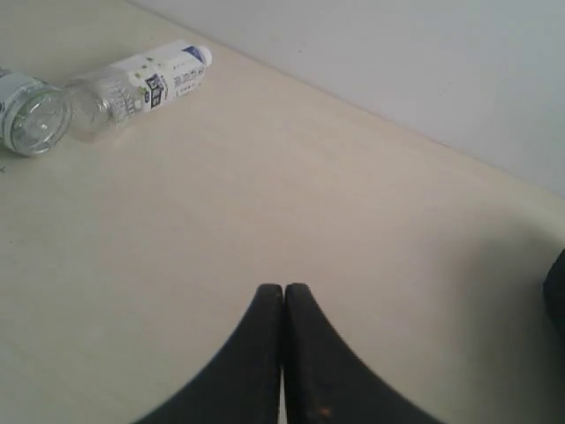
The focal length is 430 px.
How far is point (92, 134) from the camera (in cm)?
45.1
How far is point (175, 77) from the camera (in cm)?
49.4
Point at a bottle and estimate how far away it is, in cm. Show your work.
Location: (112, 94)
Endpoints: (129, 57), (149, 110)
Size in the image = √((149 − 129)² + (110 − 57)²) = 57 px
Real size ≈ 5.9 cm
Depth = focal length × real size / size in the image = 430 × 5.9 / 57 = 44.5 cm
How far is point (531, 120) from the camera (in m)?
0.61
